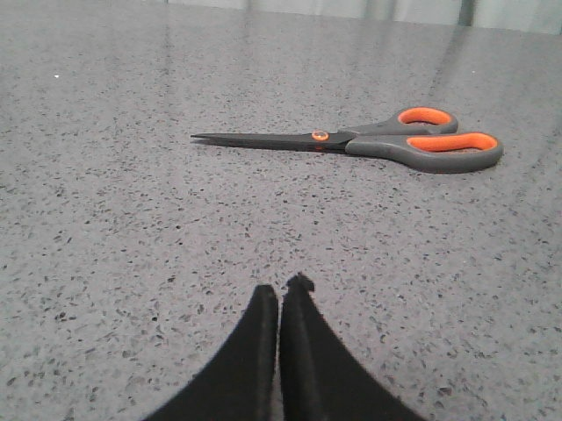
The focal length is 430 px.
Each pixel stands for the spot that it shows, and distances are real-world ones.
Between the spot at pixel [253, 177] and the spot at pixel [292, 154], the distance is 3.8 centimeters.
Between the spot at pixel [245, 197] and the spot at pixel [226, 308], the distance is 7.4 centimeters.
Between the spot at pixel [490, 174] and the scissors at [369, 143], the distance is 7.8 centimeters.
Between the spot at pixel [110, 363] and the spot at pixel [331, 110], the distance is 24.2 centimeters.
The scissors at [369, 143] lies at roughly 27.4 centimeters from the camera.
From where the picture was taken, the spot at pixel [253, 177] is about 24.7 centimeters away.
